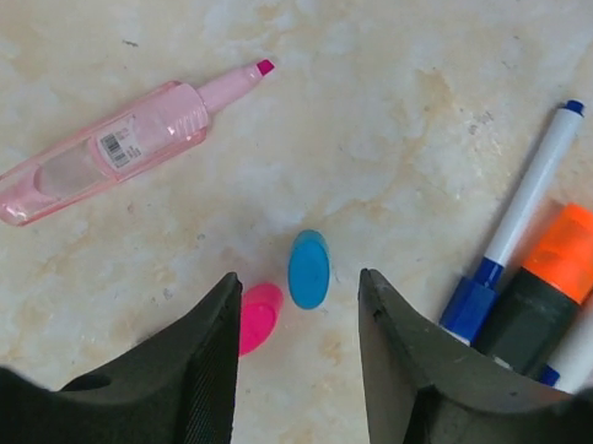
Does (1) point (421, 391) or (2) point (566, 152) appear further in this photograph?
(2) point (566, 152)

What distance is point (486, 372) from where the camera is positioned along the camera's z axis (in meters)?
0.08

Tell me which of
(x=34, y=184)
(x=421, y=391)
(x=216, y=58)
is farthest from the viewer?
(x=216, y=58)

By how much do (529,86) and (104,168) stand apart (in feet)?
0.57

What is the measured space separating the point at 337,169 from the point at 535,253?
0.09 meters

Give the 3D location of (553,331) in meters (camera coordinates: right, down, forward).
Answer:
(0.101, 0.043, 0.206)

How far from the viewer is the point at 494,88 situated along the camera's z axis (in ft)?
0.70

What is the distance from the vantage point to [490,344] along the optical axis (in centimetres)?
20.9

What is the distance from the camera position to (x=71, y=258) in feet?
0.74

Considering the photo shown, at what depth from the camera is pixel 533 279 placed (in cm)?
20.5

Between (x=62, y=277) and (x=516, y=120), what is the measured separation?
0.20 metres

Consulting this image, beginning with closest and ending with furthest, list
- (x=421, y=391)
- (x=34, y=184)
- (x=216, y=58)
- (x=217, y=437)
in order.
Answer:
(x=421, y=391) < (x=217, y=437) < (x=34, y=184) < (x=216, y=58)

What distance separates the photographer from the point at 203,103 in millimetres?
207

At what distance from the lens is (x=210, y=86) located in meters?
0.21

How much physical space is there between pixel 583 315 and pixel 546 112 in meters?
0.08

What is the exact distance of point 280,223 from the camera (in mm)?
222

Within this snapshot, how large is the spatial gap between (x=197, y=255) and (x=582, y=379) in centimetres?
16.5

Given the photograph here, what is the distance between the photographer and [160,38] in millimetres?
218

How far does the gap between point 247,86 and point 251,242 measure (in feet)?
0.21

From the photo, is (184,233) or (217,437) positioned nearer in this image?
(217,437)

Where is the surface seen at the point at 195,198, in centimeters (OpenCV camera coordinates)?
(-4.2, -1.0, 22.3)

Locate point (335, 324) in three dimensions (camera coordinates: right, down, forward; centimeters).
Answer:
(1.7, 4.3, 22.5)

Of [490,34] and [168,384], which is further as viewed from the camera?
[490,34]
